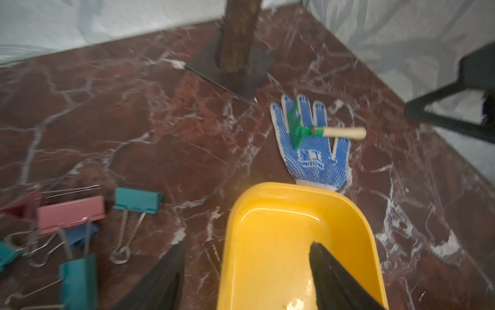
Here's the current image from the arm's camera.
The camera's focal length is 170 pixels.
Q: Suppose the teal binder clip at (x=136, y=200) is moved to where the blue-dotted white glove now sits. Which way does it go in the image, right or left?
A: Right.
Q: When shrinking the frame from the right edge only, which survives the crop longest, the teal binder clip at (x=136, y=200) or the blue-dotted white glove?
A: The teal binder clip.
Q: If the camera faces along -z, as in OpenGL, which would have the larger z coordinate, the blue-dotted white glove or the pink clip at (x=69, y=214)?
A: The pink clip.
Q: If the pink clip at (x=69, y=214) were pushed directly toward the centre of the photo, which way would it move in the image, right or left?
A: Right.
Q: If a cord tied at the lens exactly reached the blue-dotted white glove, would it be too short for the pink clip at (x=69, y=214)?
A: No.
